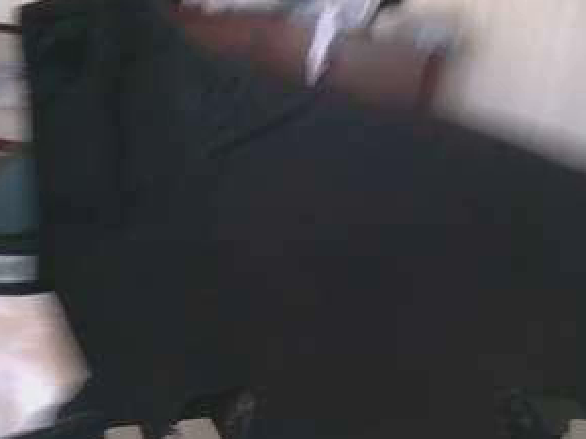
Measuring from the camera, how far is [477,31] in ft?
11.62

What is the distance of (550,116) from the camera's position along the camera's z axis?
357.2 centimetres

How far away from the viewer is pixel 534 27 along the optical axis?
3.48 meters

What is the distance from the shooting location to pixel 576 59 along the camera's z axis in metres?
3.48

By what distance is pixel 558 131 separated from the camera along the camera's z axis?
11.708 feet

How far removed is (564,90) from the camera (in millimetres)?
3527

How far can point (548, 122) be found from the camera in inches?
140.80
